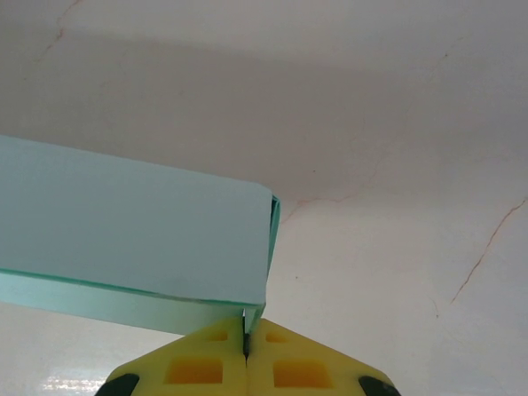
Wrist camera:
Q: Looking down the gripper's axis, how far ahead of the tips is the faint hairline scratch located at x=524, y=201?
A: about 4.4 inches
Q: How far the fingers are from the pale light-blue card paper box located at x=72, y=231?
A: about 2.0 inches
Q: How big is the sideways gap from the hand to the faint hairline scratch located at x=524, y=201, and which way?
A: right by 6.2 inches
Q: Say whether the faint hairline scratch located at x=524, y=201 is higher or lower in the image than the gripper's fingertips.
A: higher
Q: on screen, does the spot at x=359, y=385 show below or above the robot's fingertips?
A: below
